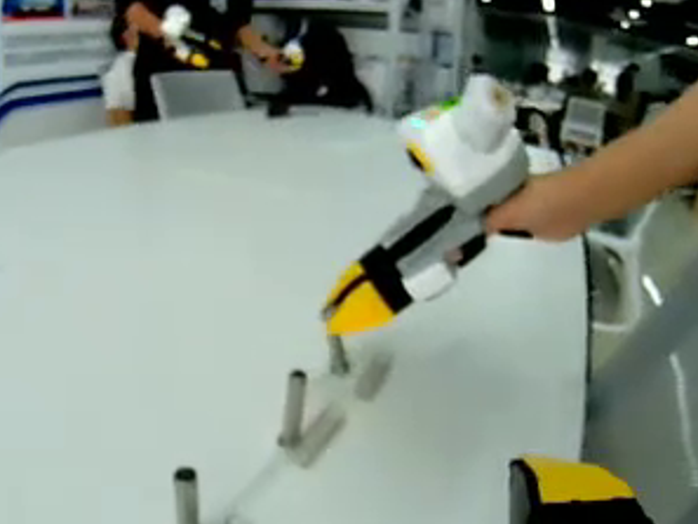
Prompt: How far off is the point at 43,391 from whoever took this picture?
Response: I'd say 30.3cm.

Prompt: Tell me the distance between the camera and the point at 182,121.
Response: Estimated at 141.9cm.

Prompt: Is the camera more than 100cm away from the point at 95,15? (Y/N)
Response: Y

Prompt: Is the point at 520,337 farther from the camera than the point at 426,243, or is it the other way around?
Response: I think the point at 520,337.

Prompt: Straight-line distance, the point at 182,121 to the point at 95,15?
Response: About 138.2cm, straight-line.

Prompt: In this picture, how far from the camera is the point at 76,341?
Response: Estimated at 36.4cm.

